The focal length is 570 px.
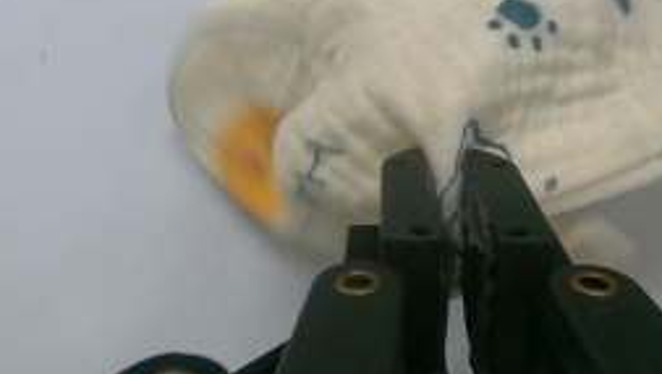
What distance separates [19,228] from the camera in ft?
0.594

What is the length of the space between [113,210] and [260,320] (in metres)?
0.060

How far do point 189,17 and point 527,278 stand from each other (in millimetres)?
189

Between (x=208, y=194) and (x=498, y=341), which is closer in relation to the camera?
(x=498, y=341)

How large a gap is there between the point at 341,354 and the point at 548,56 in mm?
102

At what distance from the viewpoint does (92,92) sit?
0.211 meters

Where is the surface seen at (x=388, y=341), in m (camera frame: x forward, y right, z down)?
(0.065, 0.007, 0.018)

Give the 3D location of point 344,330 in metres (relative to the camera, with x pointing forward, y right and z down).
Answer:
(0.067, 0.002, 0.017)

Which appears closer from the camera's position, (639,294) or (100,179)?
(639,294)

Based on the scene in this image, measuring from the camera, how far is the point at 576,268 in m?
0.075

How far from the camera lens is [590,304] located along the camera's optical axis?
6.7 cm

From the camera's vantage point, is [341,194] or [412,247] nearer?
[412,247]

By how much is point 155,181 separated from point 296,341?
0.133m

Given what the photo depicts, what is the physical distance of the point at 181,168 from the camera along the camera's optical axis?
0.621 ft

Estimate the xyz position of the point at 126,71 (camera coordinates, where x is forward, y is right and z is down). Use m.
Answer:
(0.216, -0.072, -0.041)

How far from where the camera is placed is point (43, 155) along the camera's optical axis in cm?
19.7

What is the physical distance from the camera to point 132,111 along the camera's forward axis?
0.673ft

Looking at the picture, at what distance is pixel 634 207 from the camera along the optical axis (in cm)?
16.4

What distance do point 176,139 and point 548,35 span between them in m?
0.122

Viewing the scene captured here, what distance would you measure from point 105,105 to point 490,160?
0.495ft

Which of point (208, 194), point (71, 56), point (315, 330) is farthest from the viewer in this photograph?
point (71, 56)

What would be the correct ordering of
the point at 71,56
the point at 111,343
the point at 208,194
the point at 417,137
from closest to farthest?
the point at 417,137, the point at 111,343, the point at 208,194, the point at 71,56

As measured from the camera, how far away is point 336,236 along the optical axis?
0.142 m
